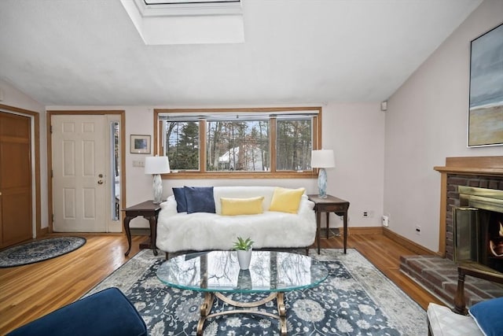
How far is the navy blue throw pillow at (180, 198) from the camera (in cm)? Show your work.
Endpoints: (177, 187), (183, 212)
Real size ≈ 36.6 cm
Size in pixels = √((183 − 177)² + (212 − 187)²) = 26 px
Focal length ≈ 240 px
Depth = focal length × real size / size in pixels = 240 × 36.6 / 26 = 337.8 cm
